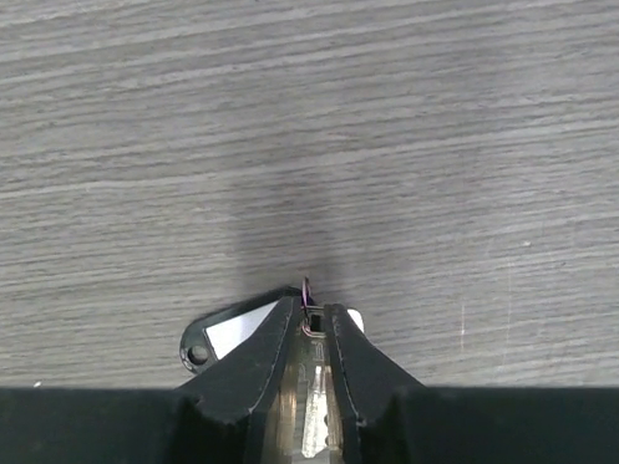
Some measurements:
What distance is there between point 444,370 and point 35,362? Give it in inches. 5.5
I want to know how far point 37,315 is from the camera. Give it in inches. 6.6
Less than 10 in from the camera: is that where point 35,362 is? yes
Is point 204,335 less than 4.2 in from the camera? no
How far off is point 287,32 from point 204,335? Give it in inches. 4.0
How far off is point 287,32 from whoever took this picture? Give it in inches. 6.2
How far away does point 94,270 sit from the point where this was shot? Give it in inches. 6.5
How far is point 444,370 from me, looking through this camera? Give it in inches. 6.3
